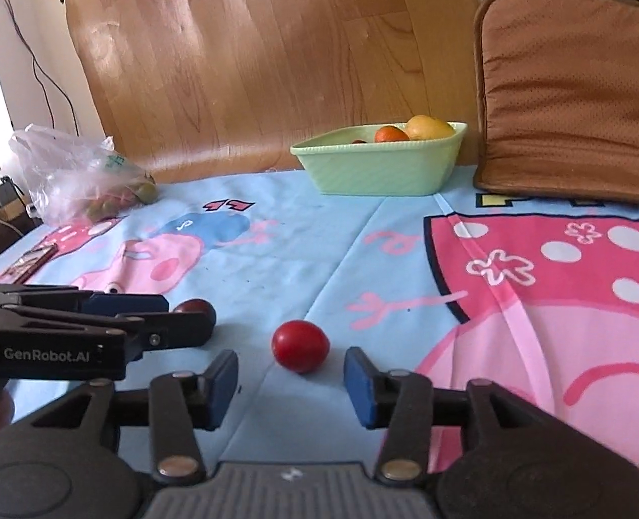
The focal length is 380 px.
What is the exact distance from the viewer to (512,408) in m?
0.072

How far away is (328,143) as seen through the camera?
17.75 inches

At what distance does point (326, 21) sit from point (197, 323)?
427 mm

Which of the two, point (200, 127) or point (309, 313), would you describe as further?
point (200, 127)

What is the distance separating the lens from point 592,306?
159mm

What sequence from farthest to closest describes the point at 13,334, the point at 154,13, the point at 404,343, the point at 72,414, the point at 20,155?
the point at 154,13 → the point at 20,155 → the point at 404,343 → the point at 13,334 → the point at 72,414

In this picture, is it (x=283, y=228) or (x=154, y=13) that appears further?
(x=154, y=13)

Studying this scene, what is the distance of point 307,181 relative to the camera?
1.473 feet

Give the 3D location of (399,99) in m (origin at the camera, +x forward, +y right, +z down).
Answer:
(0.461, 0.108, -0.212)

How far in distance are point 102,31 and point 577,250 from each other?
2.692ft

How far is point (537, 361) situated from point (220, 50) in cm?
57.3

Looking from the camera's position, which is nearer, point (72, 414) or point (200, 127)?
point (72, 414)

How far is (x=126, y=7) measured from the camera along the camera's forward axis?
51.0 cm

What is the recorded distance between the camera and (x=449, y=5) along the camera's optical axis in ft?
1.171

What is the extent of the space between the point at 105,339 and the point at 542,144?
46.2 centimetres

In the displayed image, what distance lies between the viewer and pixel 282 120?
21.39 inches

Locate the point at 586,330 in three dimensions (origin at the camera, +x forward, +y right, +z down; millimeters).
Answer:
(147, 130, 33)

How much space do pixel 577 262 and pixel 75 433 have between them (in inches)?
9.89

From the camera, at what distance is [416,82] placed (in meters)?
0.439

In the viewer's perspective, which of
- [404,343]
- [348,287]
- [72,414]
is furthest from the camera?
[348,287]

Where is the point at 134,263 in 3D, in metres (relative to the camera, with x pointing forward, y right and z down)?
(0.324, -0.173, 0.003)

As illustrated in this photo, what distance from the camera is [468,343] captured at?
16.3 centimetres

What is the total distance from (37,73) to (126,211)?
55.0cm
